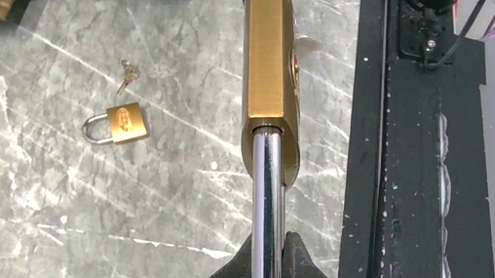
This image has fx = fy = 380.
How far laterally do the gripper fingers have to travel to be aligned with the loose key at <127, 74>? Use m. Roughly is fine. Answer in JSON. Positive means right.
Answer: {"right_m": -0.17}
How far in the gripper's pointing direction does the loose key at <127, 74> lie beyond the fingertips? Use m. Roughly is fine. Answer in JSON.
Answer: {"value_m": 0.27}
